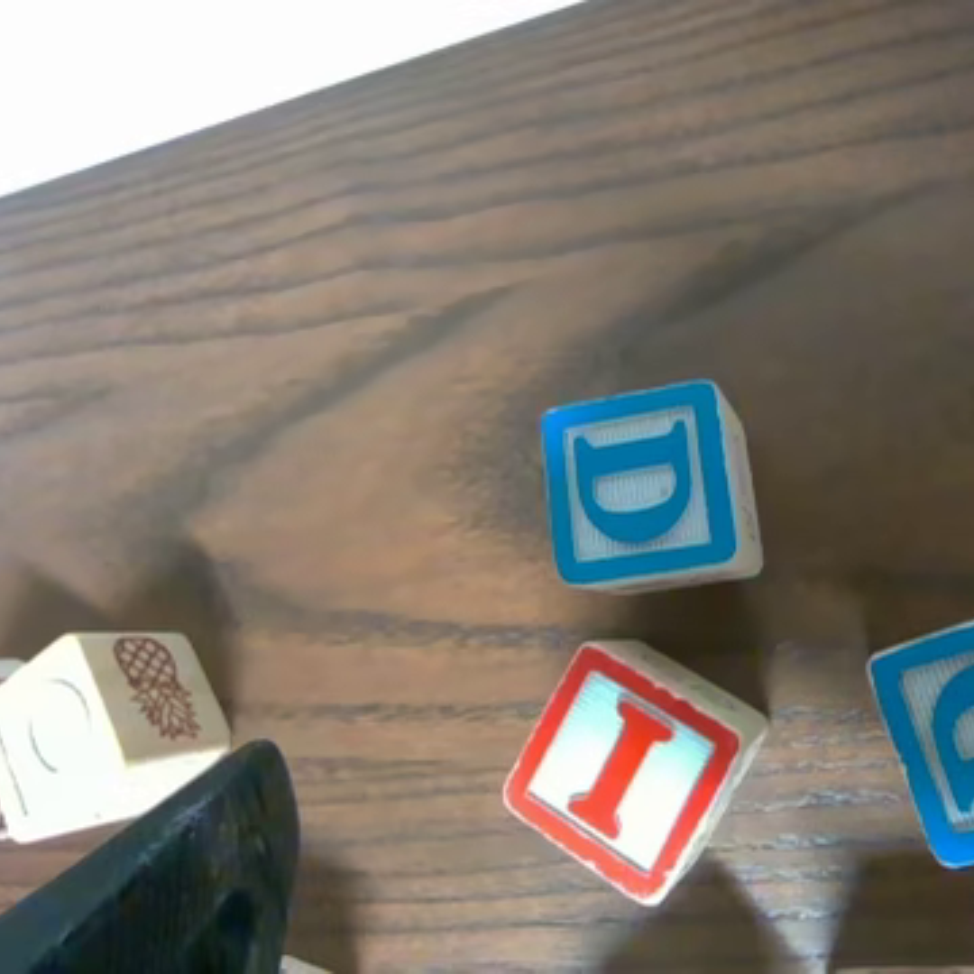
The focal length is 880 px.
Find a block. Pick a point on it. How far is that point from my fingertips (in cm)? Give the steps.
Where the fingertips would meet: at (611, 805), depth ≈ 9.5 cm
Block: at (642, 742), depth ≈ 13.5 cm
Ahead = object depth − fingertip depth = 13.5 − 9.5 = 4.0 cm
Right of the fingertips ≈ 0.5 cm
Down from the fingertips ≈ 0.5 cm
Total distance = √(ahead² + right² + down²) = √(4.0² + 0.5² + 0.5²) = 4.1 cm
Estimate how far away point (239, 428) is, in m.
0.205
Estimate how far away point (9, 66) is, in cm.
19.9
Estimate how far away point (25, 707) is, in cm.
17.1
